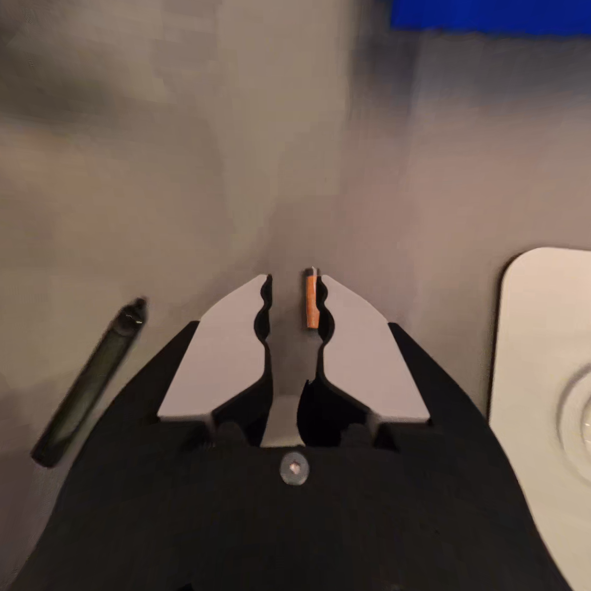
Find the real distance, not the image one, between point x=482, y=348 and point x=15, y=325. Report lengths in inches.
About 13.4 in
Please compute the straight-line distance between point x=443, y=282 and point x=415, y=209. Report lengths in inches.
About 2.2 in
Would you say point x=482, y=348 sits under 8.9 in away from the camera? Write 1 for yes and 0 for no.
1
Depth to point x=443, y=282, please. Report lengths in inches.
About 6.9 in
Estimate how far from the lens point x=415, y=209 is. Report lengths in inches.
About 7.0 in
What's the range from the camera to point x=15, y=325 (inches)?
About 7.3 in
